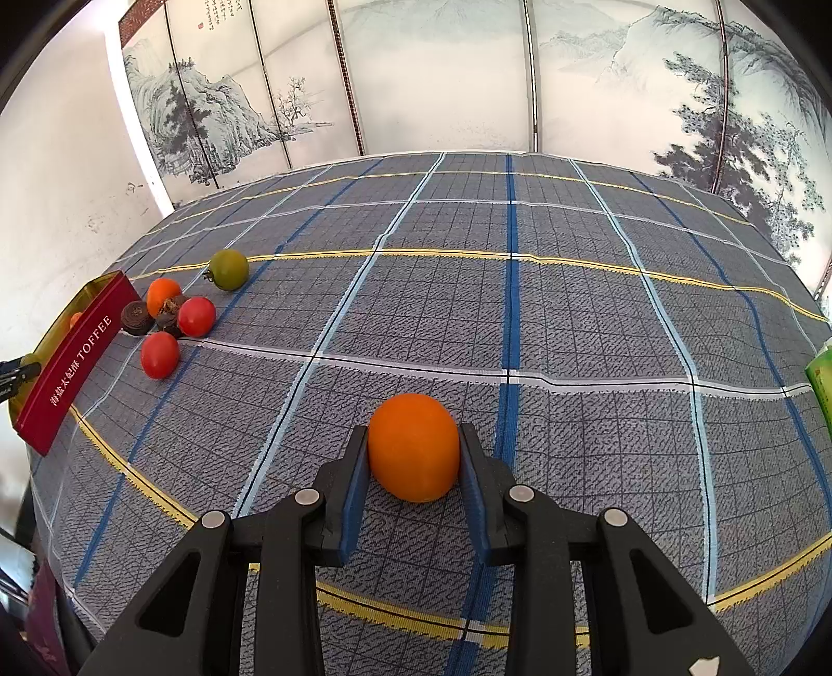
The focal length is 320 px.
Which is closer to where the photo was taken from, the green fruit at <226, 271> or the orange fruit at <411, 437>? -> the orange fruit
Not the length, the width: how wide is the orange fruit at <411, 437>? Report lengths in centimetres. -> 3.0 cm
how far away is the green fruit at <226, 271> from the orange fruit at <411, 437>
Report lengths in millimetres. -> 217 mm
